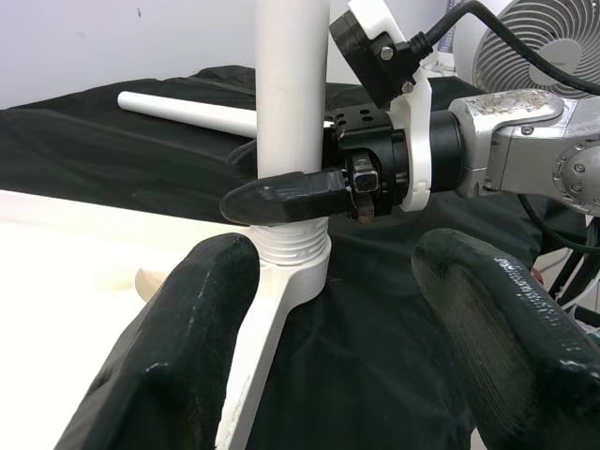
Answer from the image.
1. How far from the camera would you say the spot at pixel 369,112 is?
Roughly 23.1 centimeters
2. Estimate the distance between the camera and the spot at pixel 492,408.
Roughly 6.8 centimeters
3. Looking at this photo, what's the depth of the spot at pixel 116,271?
Roughly 25.9 centimeters
